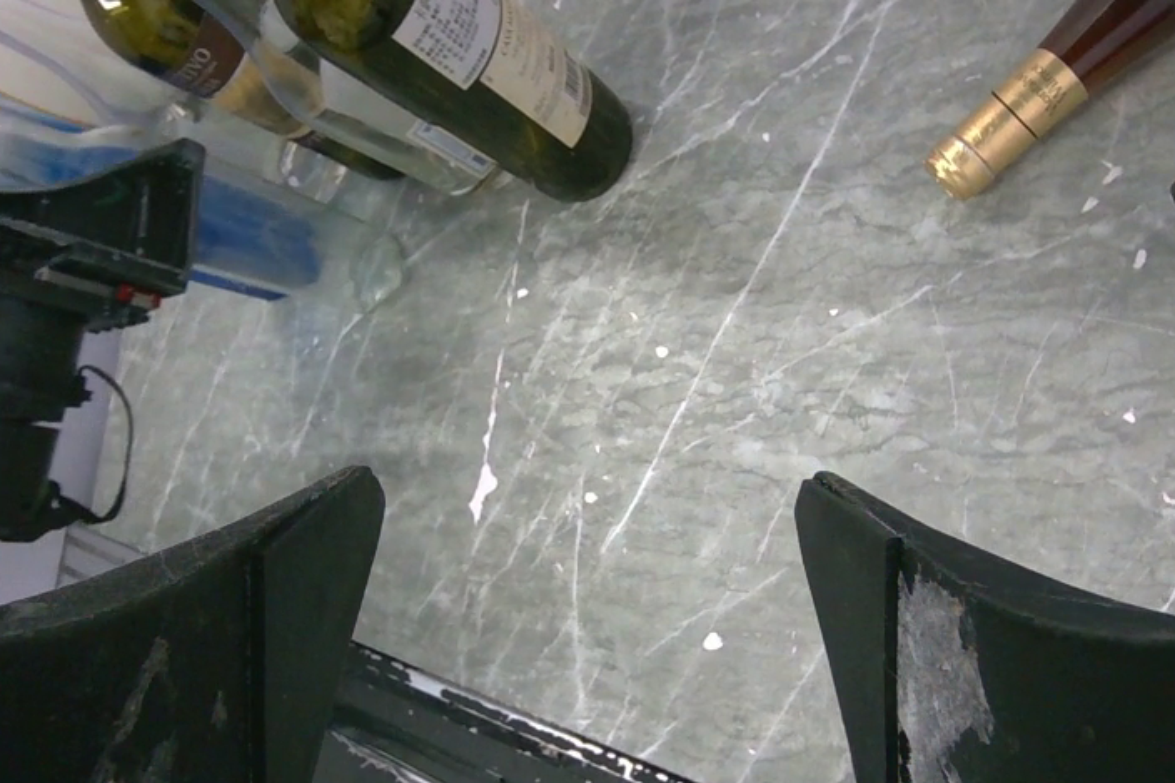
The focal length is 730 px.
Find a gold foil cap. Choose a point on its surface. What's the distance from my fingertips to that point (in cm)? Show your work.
Where the fingertips would meet: at (587, 488), depth ≈ 14.9 cm
Gold foil cap: at (1042, 92), depth ≈ 29.6 cm
Forward = object depth - fingertip depth = 29.6 - 14.9 = 14.7 cm
Right of the fingertips ≈ 18.2 cm
Down from the fingertips ≈ -14.4 cm
Straight-line distance = sqrt(forward^2 + right^2 + down^2) = sqrt(14.7^2 + 18.2^2 + (-14.4)^2) = 27.5 cm
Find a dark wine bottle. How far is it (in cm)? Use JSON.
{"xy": [463, 59], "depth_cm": 32.1}
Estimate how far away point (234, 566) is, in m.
0.094
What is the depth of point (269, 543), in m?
0.103
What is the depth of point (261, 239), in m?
0.520
